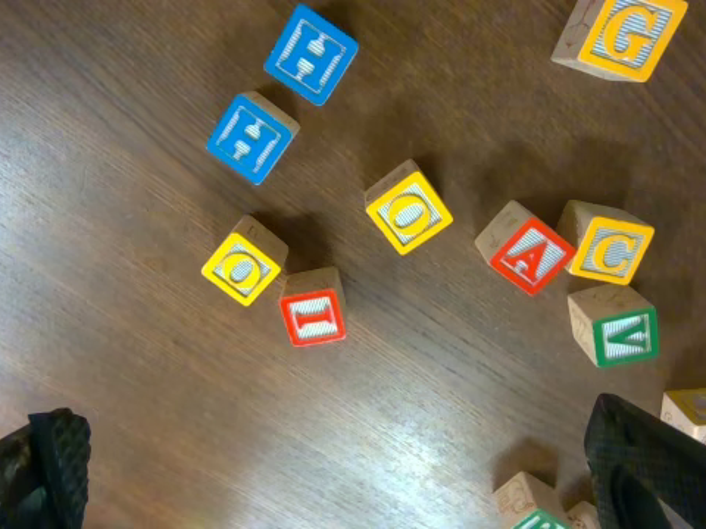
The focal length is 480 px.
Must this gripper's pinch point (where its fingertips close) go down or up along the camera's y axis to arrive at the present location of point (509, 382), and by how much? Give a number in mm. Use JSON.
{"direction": "down", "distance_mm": 38}

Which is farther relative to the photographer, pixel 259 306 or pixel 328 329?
pixel 259 306

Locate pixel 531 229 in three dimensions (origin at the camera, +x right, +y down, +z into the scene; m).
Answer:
(0.082, -0.016, 0.225)

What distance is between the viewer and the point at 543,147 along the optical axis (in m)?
0.241

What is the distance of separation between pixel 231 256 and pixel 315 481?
187 mm

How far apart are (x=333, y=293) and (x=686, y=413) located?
0.211 metres

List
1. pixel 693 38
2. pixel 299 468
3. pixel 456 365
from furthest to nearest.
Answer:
pixel 299 468, pixel 456 365, pixel 693 38

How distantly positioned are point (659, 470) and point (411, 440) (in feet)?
0.833

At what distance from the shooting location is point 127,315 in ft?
0.927

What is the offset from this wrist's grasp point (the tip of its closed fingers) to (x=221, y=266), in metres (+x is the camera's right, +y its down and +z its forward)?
(-0.059, -0.033, 0.141)

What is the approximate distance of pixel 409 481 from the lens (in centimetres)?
32.9

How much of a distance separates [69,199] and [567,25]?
0.864 ft

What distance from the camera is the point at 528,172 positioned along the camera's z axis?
0.806ft

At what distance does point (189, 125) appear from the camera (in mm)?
238

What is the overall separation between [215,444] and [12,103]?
239mm

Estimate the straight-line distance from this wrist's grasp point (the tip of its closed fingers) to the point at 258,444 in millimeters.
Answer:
249

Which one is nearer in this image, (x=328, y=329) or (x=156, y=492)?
(x=328, y=329)

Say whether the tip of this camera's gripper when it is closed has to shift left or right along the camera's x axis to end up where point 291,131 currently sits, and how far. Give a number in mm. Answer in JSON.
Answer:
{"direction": "left", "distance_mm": 21}

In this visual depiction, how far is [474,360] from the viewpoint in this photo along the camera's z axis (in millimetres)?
289

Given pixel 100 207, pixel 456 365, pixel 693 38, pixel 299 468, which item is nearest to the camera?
pixel 693 38

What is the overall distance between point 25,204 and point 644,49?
0.310 meters

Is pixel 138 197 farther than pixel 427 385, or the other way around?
pixel 427 385

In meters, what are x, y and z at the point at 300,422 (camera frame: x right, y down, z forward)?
(-0.035, 0.104, 0.311)

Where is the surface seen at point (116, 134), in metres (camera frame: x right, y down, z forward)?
(-0.123, -0.068, 0.240)

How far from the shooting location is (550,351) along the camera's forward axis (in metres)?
0.286

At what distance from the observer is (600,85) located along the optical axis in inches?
9.04

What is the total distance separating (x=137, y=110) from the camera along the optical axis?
0.236m
